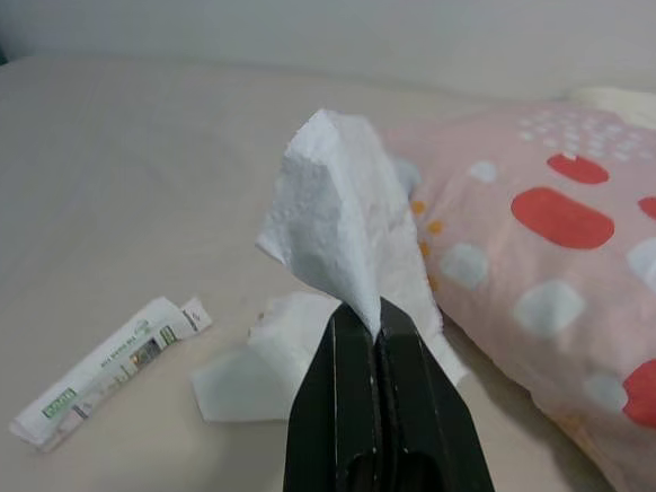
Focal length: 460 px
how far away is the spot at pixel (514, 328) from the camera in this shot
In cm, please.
32.3 centimeters
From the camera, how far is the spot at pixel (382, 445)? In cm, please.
7.1 centimeters
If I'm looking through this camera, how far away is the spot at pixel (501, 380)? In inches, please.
14.6 inches
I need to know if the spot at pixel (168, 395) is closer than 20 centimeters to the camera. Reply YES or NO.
NO
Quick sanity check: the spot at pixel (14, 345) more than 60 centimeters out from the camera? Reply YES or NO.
NO
